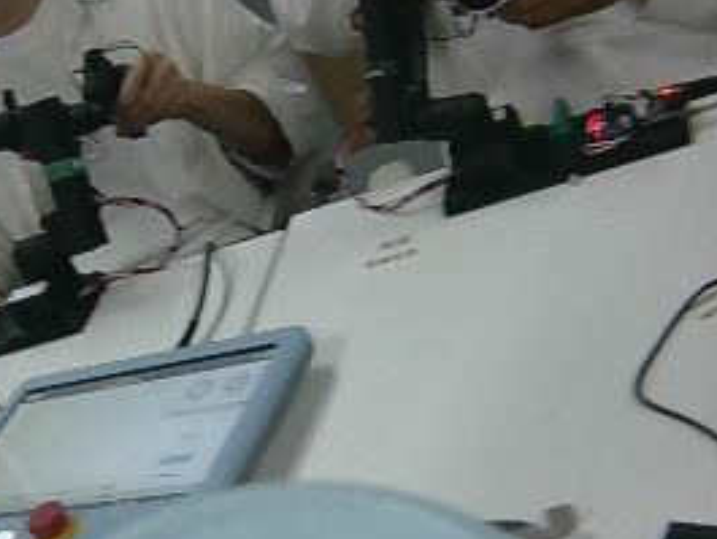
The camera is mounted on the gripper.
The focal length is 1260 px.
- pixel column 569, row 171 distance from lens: 40.3 in
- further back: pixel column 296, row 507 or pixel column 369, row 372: Pixel column 369, row 372
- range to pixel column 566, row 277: 35.7 in
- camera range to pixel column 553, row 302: 34.9 in
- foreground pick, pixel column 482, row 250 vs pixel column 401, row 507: Pixel column 401, row 507
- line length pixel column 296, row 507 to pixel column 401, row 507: 0.4 in
